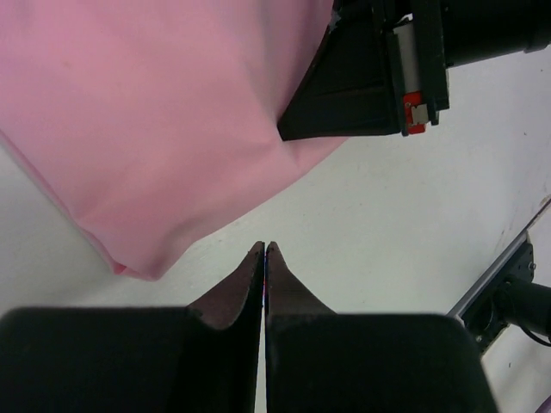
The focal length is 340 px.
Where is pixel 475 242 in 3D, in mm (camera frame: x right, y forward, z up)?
(246, 421, -42)

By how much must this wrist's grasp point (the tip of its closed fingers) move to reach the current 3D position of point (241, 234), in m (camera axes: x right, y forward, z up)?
(-0.018, 0.071, 0.008)

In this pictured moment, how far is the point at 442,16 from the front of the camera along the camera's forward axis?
0.138m

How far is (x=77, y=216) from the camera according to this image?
6.26 inches

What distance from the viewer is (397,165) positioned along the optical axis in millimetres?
306

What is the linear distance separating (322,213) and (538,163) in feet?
1.452

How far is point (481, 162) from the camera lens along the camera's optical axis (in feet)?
1.315

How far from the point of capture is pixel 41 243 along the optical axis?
15.6cm

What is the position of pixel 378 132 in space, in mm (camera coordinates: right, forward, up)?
(52, 179, 41)

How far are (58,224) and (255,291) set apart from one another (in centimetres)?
11.8

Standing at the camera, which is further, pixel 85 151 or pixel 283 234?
pixel 283 234

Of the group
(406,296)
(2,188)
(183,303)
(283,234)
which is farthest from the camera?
(406,296)

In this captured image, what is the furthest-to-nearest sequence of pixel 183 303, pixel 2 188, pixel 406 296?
pixel 406 296 > pixel 183 303 > pixel 2 188

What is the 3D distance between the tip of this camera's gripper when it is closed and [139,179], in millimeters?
79

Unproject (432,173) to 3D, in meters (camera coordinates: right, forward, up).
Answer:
(0.155, 0.342, 0.037)

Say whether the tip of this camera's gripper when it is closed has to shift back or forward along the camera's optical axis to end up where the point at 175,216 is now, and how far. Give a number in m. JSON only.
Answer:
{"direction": "forward", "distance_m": 0.037}

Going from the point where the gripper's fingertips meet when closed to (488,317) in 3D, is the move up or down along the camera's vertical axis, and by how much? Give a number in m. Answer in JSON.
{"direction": "down", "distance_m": 0.119}

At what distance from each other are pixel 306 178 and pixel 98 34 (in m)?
0.150

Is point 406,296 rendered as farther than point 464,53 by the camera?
Yes

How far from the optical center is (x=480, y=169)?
40.1cm

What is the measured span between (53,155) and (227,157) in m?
0.086

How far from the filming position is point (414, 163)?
1.051 ft

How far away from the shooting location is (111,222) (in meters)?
0.168

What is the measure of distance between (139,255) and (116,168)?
0.154 ft

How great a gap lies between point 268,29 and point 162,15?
2.53 inches

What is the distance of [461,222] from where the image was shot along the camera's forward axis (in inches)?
15.40

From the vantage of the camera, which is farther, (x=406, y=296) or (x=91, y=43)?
(x=406, y=296)
